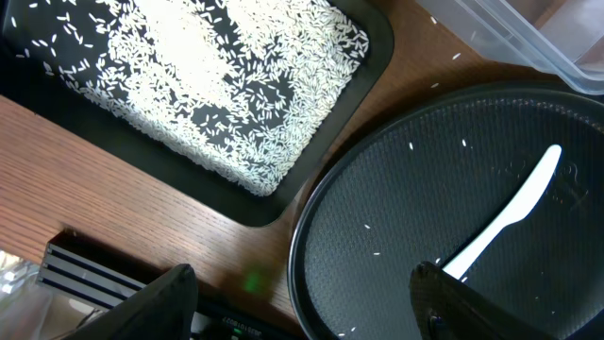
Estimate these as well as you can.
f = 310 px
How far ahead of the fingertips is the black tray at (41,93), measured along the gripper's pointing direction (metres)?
0.171 metres.
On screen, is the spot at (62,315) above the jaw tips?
No.
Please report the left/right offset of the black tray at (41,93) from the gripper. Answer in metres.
Left 0.208 metres.
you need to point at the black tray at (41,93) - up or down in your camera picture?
Up.
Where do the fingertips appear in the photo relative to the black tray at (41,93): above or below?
Below.
